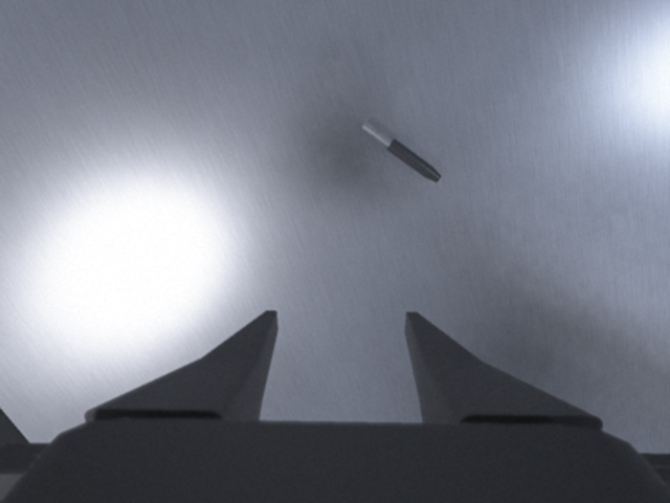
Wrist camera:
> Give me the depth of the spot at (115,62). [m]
0.199 metres
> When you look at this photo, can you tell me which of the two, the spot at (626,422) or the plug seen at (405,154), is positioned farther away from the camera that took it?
The spot at (626,422)
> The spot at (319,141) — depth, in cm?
21.2 centimetres
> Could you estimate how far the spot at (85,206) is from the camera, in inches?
9.0 inches
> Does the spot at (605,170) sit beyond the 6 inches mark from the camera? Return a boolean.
True
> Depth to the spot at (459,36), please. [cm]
19.1 centimetres
